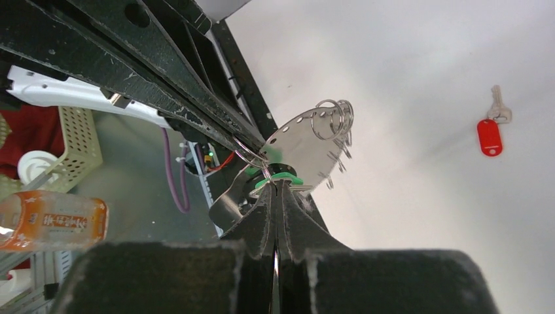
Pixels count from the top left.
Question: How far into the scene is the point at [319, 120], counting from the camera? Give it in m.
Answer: Approximately 0.153 metres.

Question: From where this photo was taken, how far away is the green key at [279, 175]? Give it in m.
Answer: Approximately 0.155 metres.

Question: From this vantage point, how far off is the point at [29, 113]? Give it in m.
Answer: Approximately 0.640 metres.

